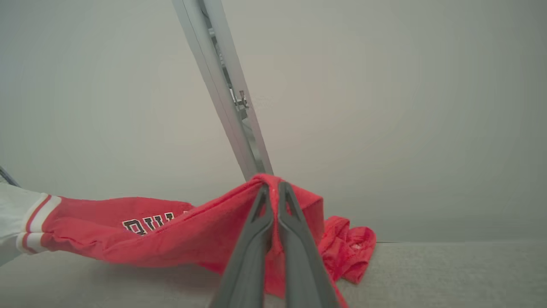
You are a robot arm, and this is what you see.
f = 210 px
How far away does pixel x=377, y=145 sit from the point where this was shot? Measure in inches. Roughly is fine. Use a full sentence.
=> The depth of pixel x=377, y=145 is 16 inches.
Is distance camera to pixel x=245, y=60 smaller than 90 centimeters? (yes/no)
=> yes
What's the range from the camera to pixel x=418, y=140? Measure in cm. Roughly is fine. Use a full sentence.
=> Seen from the camera, pixel x=418, y=140 lies at a depth of 37 centimeters.
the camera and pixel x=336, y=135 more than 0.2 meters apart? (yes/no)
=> yes
